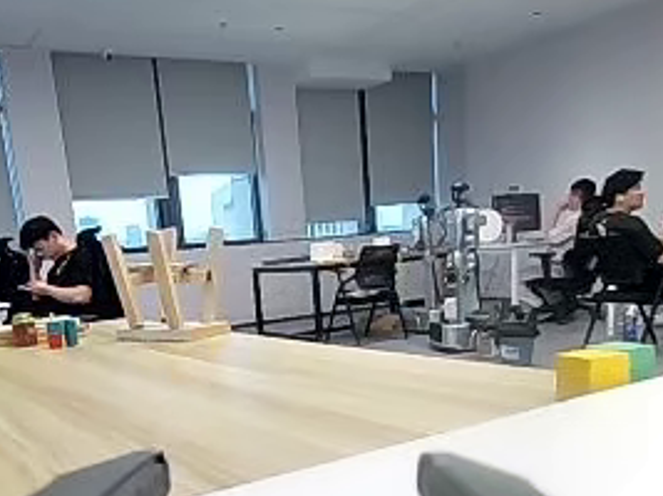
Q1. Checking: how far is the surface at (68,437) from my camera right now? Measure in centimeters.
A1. 62.2 cm

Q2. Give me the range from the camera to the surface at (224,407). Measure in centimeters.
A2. 71.1 cm

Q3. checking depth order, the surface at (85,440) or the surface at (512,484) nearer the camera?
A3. The surface at (512,484)

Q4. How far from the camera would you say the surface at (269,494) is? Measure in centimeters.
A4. 44.1 cm

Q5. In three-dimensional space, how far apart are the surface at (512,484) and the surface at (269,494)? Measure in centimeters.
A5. 38.7 cm

